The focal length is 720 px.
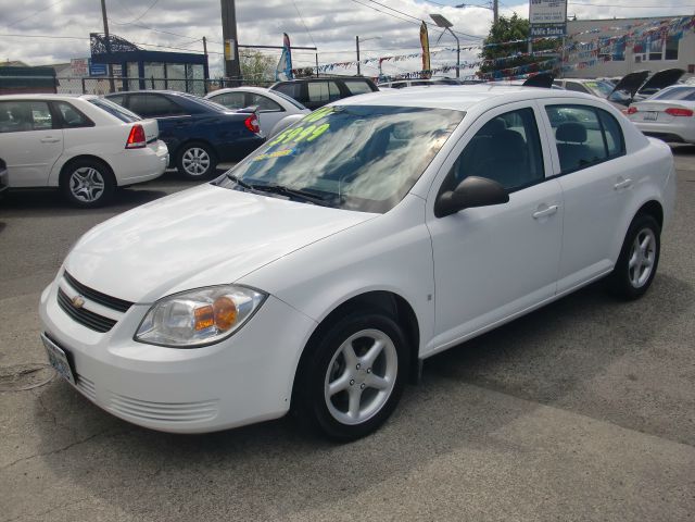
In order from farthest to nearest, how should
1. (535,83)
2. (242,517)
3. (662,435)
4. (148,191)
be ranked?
(148,191)
(535,83)
(662,435)
(242,517)

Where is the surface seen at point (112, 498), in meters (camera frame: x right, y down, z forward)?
(-0.97, 0.98, 2.98)

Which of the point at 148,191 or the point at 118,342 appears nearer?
the point at 118,342

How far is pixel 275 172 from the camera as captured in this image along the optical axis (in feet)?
14.1

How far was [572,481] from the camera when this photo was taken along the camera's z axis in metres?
3.08

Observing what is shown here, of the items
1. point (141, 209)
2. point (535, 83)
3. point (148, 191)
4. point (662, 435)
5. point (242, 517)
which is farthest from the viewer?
point (148, 191)

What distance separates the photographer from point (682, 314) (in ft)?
16.9

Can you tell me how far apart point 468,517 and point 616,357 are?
202 cm

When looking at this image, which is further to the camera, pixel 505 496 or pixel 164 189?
pixel 164 189

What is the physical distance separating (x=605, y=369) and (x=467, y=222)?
1.32 m

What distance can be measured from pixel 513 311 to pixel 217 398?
1958 mm

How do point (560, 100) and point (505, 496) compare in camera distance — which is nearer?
point (505, 496)

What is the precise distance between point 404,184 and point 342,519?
168 centimetres

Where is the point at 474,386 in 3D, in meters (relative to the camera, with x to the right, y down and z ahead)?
(0.71, 0.70, 4.03)

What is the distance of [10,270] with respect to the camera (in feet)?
21.5

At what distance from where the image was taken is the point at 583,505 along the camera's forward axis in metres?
2.91

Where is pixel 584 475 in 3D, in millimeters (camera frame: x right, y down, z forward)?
(1028, 929, 3125)

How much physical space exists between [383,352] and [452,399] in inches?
23.5

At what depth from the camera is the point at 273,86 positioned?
54.5 feet

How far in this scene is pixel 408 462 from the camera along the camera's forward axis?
324cm

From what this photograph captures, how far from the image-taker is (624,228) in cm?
501

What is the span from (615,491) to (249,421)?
156 cm

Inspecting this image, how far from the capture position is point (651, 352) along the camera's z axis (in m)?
4.50
